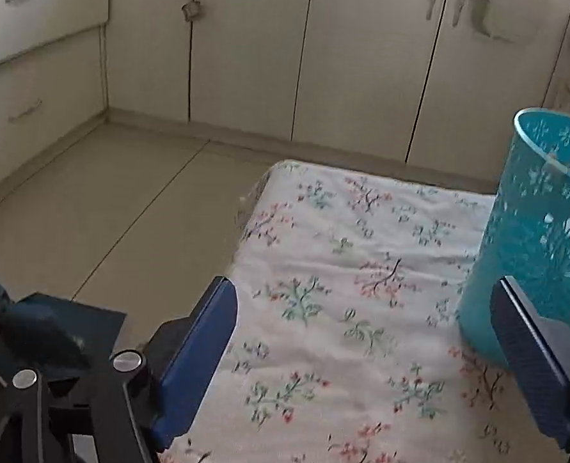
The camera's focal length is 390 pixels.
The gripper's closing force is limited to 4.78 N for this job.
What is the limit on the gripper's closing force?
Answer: The closing force is limited to 4.78 N.
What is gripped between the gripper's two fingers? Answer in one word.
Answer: Nothing
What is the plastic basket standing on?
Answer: A floral cloth
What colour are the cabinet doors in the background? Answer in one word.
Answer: White
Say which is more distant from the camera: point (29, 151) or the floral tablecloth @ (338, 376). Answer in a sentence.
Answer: It's point (29, 151).
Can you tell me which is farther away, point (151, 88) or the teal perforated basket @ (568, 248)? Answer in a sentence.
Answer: Point (151, 88) is further away.
